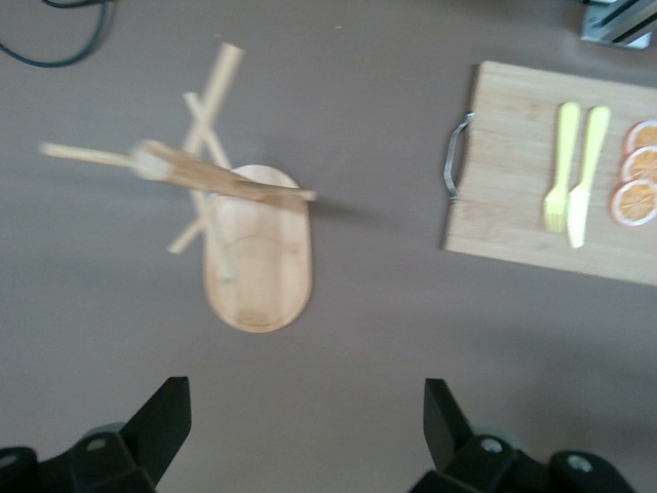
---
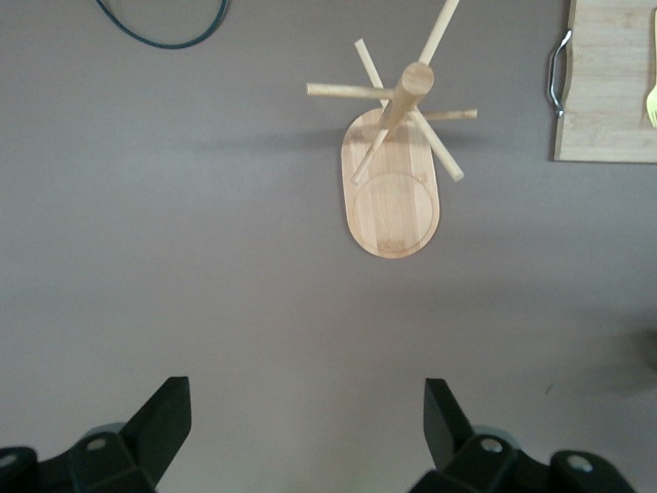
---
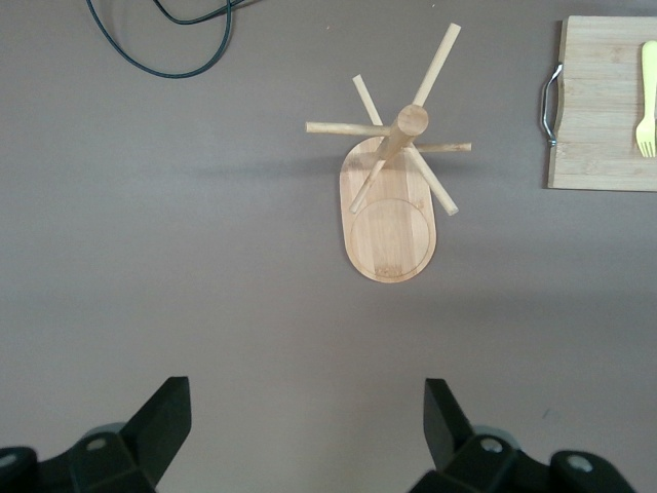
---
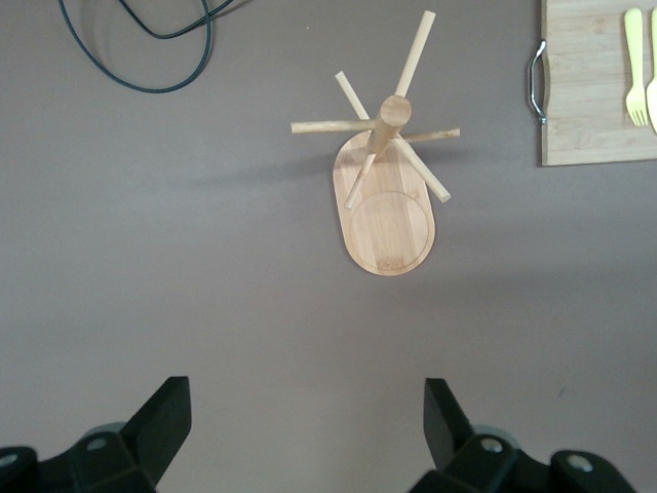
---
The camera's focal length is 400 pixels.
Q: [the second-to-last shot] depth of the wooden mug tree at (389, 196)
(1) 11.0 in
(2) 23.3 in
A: (2) 23.3 in
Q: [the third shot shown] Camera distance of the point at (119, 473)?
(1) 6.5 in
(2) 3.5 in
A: (2) 3.5 in
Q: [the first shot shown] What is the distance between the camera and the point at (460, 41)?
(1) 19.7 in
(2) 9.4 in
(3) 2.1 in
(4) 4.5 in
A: (1) 19.7 in
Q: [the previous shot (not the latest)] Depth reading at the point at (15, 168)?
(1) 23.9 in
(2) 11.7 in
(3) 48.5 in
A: (1) 23.9 in
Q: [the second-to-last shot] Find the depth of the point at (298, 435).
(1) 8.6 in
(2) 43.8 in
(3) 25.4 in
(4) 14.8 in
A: (3) 25.4 in
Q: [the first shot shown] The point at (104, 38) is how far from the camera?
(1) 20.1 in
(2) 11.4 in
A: (1) 20.1 in
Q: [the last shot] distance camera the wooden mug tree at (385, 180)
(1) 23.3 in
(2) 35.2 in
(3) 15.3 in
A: (1) 23.3 in
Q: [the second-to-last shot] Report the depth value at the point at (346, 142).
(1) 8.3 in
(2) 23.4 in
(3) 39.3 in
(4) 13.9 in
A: (2) 23.4 in
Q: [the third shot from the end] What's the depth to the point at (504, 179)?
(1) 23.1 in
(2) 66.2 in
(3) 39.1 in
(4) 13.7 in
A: (1) 23.1 in
